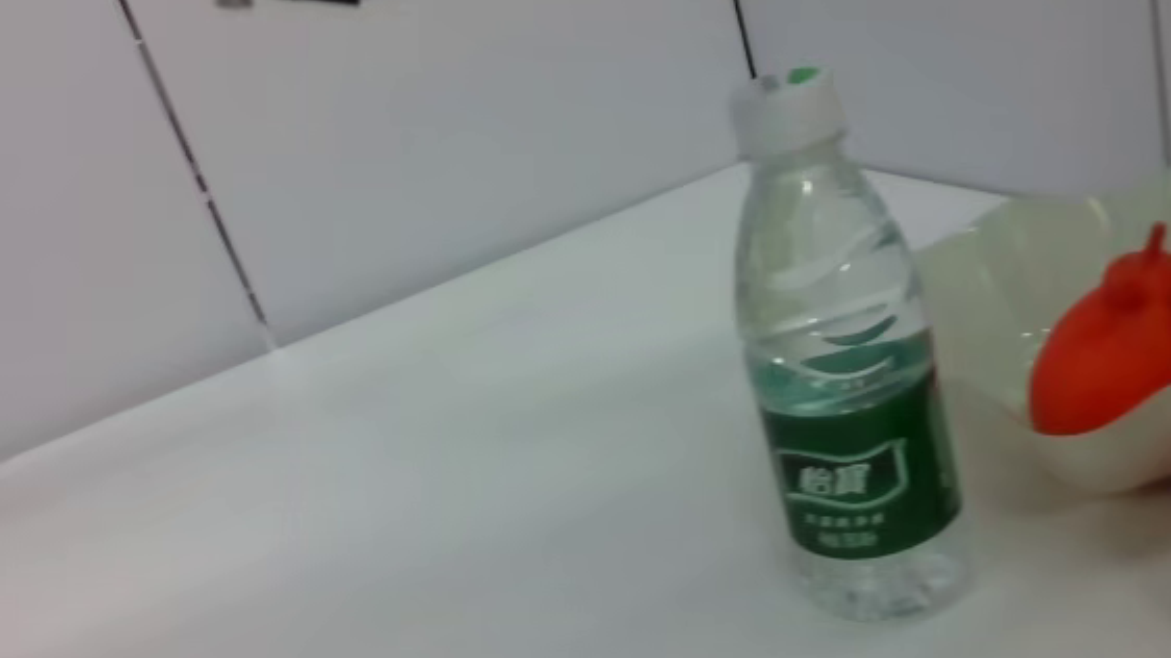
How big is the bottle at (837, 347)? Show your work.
Real span ≈ 17.7 cm
Edges: (782, 79), (893, 615)
Span in pixels = sqrt((893 - 782)^2 + (615 - 79)^2) = 547 px
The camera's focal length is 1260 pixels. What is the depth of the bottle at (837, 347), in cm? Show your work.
Distance from the camera = focal length * real span / span in pixels = 1260 * 17.7 / 547 = 40.8 cm
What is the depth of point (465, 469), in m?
0.618
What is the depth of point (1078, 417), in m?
0.446
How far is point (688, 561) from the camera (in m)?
0.490
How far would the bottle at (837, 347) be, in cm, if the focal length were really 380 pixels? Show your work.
Distance from the camera = focal length * real span / span in pixels = 380 * 17.7 / 547 = 12.3 cm
